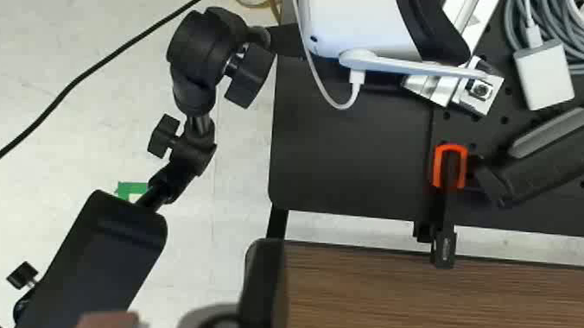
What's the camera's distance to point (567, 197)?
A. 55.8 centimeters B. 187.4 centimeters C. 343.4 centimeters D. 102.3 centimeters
A
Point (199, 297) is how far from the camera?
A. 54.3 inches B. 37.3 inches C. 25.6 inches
A
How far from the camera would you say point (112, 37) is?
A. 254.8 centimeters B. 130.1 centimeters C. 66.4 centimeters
B
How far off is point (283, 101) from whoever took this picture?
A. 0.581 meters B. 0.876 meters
A
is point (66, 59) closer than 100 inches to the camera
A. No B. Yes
B
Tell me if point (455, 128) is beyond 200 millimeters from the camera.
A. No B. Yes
B
